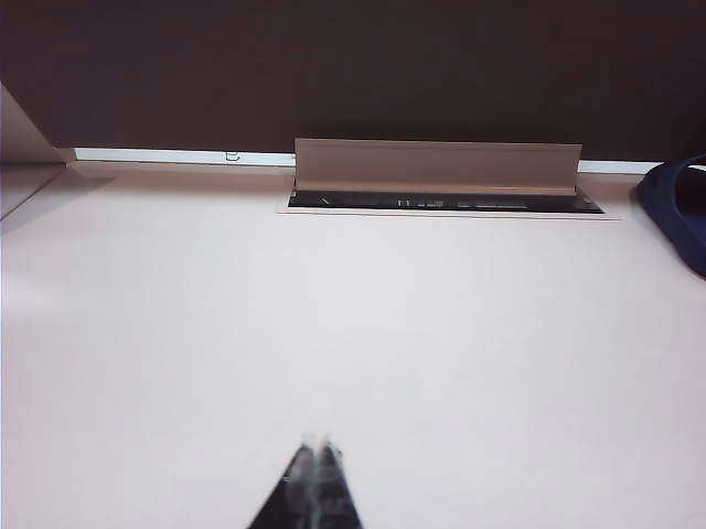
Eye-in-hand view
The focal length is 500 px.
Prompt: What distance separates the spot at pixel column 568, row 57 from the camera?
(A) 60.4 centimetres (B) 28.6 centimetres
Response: (A)

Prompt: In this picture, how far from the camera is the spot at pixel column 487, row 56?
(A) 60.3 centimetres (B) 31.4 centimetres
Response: (A)

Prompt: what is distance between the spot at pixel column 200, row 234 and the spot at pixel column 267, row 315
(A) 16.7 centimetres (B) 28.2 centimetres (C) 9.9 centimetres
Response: (A)

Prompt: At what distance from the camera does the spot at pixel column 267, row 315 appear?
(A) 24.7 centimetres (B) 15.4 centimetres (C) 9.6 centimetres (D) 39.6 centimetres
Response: (D)

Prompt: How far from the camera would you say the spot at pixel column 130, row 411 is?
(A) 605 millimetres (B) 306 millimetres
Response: (B)

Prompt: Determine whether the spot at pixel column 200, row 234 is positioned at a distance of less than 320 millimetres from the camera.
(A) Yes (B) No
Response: (B)

